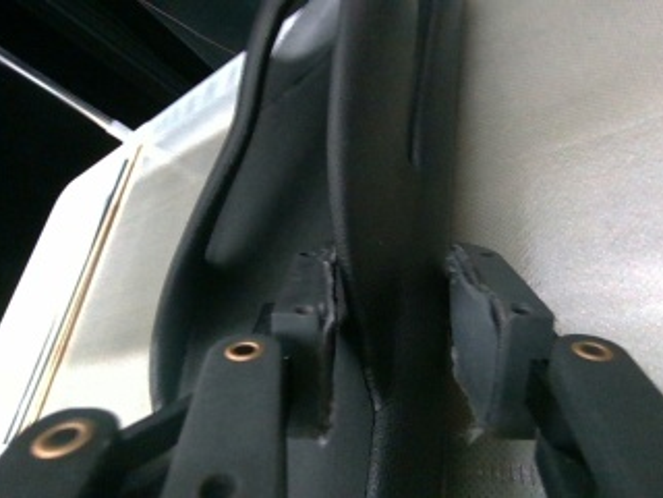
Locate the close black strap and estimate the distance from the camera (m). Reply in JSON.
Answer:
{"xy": [386, 156], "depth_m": 0.093}

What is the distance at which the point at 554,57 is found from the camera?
5.45 inches

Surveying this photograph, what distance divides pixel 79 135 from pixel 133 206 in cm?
119.4

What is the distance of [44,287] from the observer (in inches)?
15.45

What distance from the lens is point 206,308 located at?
0.151 metres

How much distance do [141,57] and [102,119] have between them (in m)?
1.184

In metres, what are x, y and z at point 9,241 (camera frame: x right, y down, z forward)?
(-0.757, -0.017, 1.091)

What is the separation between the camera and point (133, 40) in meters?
1.370

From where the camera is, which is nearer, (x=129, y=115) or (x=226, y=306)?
(x=226, y=306)

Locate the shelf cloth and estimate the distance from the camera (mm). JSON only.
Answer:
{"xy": [639, 156], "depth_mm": 108}

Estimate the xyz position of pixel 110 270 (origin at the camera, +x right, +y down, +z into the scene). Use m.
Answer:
(-0.144, 0.014, 0.301)

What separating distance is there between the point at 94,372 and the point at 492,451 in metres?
0.237

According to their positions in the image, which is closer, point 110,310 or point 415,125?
point 415,125

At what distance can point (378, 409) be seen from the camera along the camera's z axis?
7.7 cm

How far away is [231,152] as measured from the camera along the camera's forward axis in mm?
156

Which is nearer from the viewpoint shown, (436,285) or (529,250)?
(436,285)

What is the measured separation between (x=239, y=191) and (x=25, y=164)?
1.273 meters

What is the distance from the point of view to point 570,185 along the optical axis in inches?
4.61

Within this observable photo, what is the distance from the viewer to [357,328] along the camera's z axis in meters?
0.082
